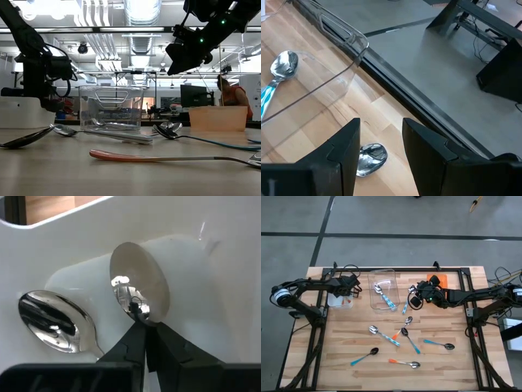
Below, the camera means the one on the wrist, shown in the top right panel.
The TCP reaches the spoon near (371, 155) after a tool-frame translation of 0.8 cm to the left, 11.4 cm down and 11.3 cm forward.
